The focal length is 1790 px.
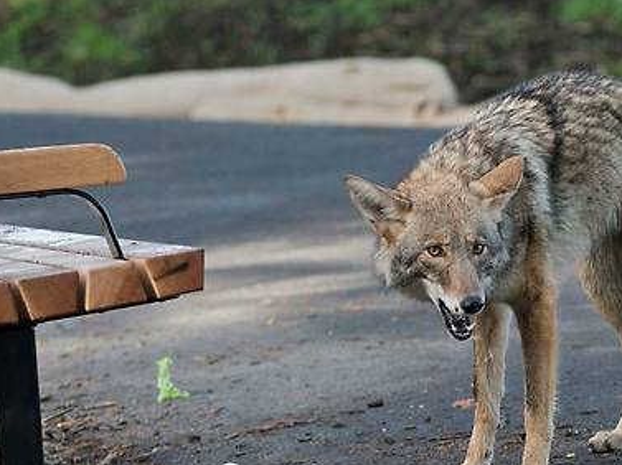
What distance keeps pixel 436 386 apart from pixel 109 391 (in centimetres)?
143

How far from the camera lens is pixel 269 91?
53.6ft

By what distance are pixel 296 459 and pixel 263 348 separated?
1787 mm

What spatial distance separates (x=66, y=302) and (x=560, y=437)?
2391mm

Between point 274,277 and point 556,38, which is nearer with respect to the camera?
point 274,277

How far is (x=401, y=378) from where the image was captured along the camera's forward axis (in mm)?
7660

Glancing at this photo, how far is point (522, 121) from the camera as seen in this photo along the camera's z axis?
6.79 meters

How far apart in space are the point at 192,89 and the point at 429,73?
2259 mm

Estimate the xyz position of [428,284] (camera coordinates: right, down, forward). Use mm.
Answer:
(410, 182, 6288)

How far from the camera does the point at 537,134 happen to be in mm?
6725

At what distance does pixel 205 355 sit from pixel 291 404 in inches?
39.3

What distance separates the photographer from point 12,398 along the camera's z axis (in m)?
5.28

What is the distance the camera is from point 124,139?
49.1 ft

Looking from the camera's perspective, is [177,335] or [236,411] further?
[177,335]

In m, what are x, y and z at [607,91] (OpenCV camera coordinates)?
(1.14, -0.54, 6.94)

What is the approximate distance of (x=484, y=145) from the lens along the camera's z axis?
6671mm

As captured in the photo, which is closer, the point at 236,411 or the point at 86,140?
the point at 236,411

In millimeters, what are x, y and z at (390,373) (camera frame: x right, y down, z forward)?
(342, 609, 7744)

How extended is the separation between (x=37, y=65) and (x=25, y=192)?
14334 millimetres

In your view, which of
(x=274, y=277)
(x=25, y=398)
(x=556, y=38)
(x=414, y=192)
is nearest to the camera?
(x=25, y=398)

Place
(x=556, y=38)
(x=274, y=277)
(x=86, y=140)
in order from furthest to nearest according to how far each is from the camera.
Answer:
(x=556, y=38) → (x=86, y=140) → (x=274, y=277)

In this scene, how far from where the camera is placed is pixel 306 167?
13394 mm

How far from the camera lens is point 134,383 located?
788 centimetres
